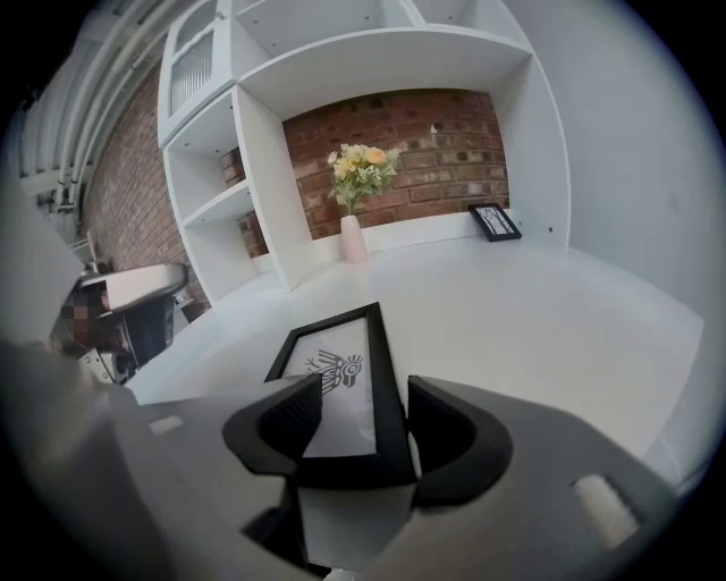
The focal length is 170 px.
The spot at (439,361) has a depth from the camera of fourteen centimetres.
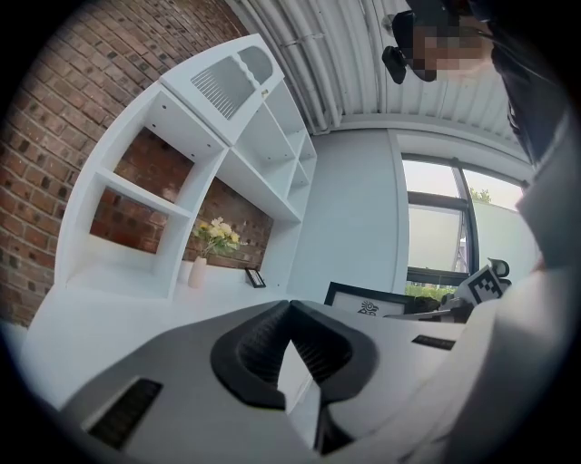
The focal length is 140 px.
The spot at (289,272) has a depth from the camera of eighty-nine centimetres.
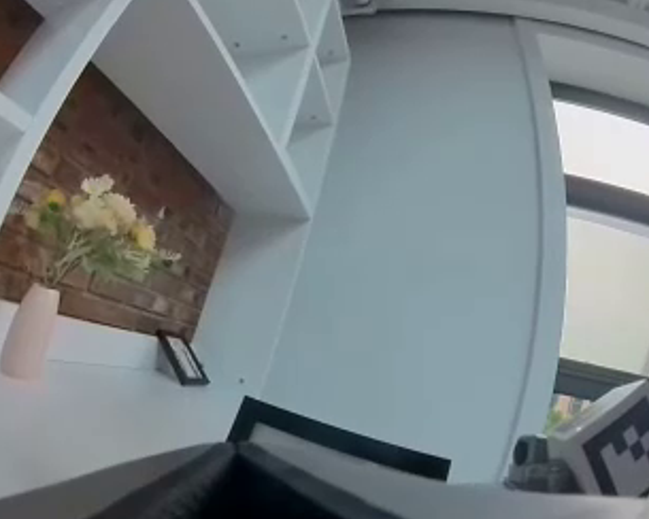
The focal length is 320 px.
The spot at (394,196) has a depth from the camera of one hundred eighteen centimetres.
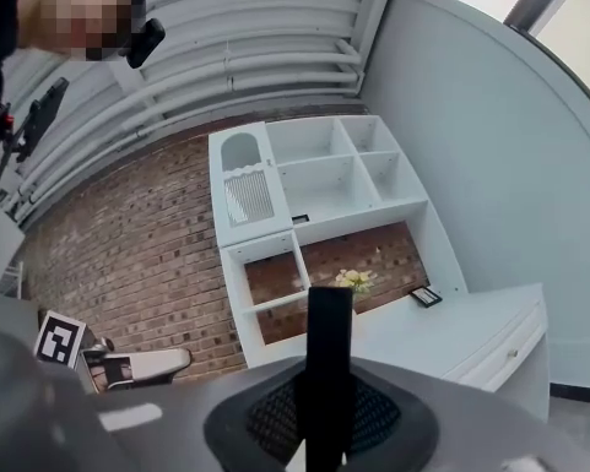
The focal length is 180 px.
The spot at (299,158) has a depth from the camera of one hundred twelve centimetres.
